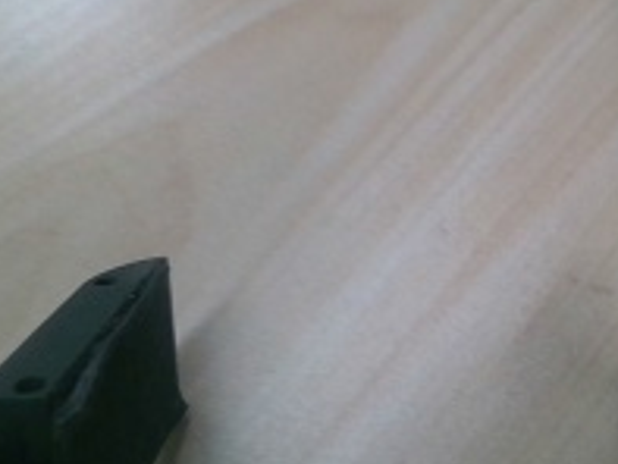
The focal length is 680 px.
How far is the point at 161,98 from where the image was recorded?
0.138 m

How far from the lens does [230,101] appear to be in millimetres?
137

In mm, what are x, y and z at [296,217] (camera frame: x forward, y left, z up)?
(123, 2, 2)

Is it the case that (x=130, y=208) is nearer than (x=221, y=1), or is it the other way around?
(x=130, y=208)

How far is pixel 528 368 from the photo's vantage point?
0.107m

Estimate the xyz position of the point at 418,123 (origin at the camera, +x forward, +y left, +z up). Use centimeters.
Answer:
(13.3, -2.2, 2.1)

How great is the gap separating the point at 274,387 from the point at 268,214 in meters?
0.032

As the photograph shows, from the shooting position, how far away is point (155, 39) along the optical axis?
147 millimetres

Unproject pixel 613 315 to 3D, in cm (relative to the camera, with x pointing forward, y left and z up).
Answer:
(11.1, -5.1, -1.4)

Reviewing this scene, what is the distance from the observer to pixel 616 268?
0.379ft

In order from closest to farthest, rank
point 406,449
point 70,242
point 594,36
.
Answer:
point 406,449 → point 70,242 → point 594,36

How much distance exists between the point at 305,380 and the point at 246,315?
0.015m

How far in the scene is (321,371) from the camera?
10.9cm

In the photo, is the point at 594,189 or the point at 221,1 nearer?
the point at 594,189

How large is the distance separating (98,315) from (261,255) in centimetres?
4.5

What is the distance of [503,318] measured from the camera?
0.367ft

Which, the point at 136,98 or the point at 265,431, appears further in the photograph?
the point at 136,98

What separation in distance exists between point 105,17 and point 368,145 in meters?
0.066

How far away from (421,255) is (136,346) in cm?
5.6

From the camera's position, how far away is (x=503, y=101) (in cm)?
13.5

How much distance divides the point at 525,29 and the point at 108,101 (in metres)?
0.088

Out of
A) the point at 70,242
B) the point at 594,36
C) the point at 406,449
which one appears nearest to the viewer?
the point at 406,449

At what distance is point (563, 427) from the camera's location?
0.336 feet
